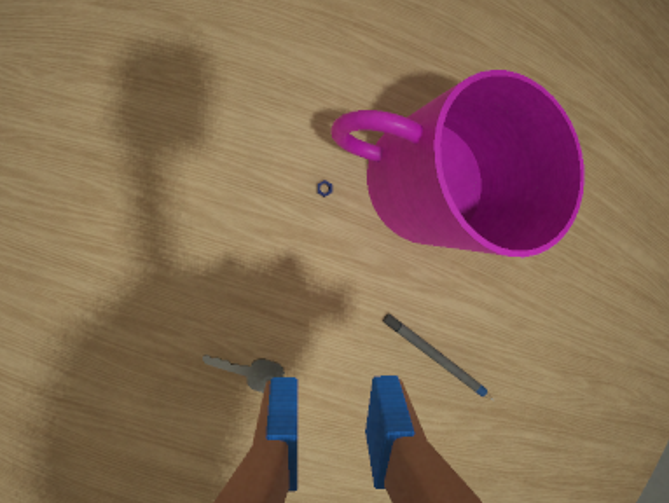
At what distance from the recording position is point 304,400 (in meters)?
0.279

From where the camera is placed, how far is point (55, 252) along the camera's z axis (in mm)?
239

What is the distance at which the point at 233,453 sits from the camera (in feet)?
0.889

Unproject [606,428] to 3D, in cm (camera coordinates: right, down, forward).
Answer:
(29.4, 17.4, 34.5)

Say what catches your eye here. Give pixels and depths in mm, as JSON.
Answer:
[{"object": "mug", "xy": [486, 166], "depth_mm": 279}, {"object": "key", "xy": [252, 372], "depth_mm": 267}, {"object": "pen", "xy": [435, 355], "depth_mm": 287}]

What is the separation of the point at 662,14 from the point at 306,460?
61.9 centimetres

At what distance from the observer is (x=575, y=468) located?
1.117 ft

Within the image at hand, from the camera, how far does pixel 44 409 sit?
0.241 m

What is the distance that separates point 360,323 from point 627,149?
0.310 metres

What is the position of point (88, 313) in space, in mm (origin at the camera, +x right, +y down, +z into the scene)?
(-168, 39, 246)

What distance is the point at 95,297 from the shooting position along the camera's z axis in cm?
24.6

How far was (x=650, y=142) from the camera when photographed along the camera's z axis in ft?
1.091

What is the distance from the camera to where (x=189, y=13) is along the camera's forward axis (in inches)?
9.72
